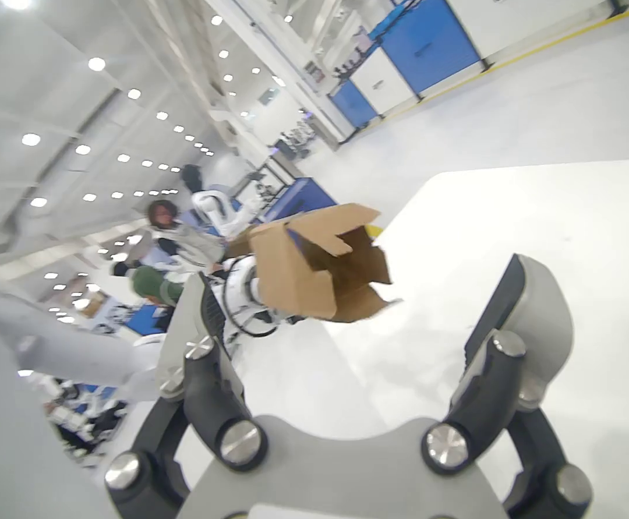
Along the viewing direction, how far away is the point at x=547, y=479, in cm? 5.9
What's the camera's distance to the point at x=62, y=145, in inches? 182.5
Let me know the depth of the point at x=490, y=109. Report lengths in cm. 240.5
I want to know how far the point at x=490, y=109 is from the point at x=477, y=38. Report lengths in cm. 123.2
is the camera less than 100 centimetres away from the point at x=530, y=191 yes
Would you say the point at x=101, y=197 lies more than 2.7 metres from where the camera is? yes
